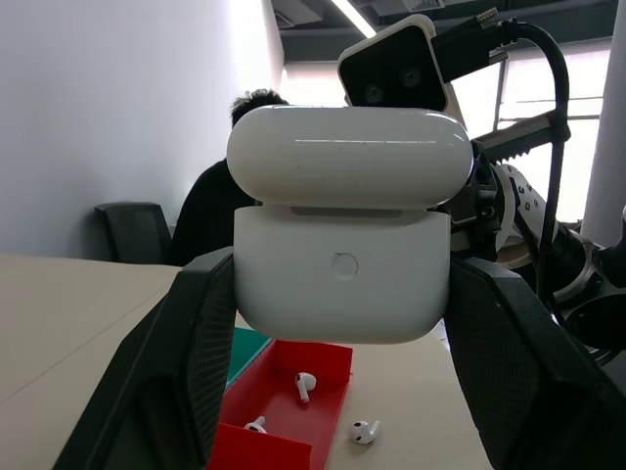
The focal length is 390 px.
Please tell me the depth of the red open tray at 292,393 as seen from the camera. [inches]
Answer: The range from the camera to the red open tray at 292,393 is 13.6 in.
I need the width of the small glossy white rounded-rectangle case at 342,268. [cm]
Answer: Width-wise, the small glossy white rounded-rectangle case at 342,268 comes in at 5.0 cm.
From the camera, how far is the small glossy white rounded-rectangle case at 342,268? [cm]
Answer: The depth of the small glossy white rounded-rectangle case at 342,268 is 8.7 cm.
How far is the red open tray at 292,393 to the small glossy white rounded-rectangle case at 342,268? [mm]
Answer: A string stretched from the red open tray at 292,393 to the small glossy white rounded-rectangle case at 342,268 would measure 291 mm.
